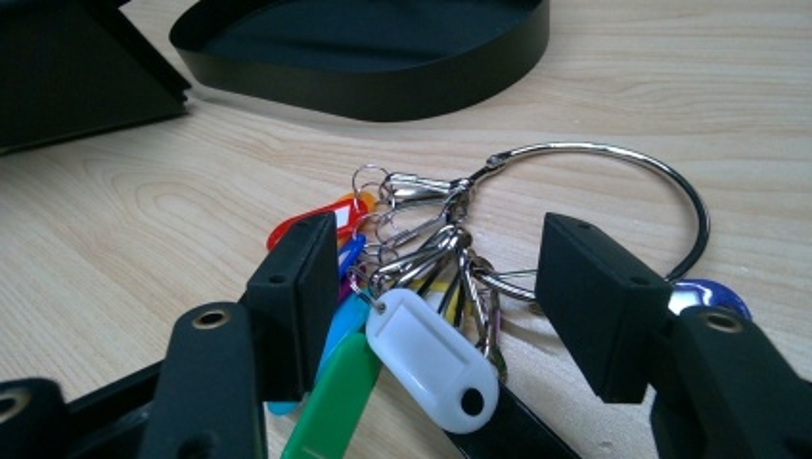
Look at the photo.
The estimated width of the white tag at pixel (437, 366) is 20 millimetres.
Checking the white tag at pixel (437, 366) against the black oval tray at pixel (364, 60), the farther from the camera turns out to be the black oval tray.
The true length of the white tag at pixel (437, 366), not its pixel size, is 41 millimetres.
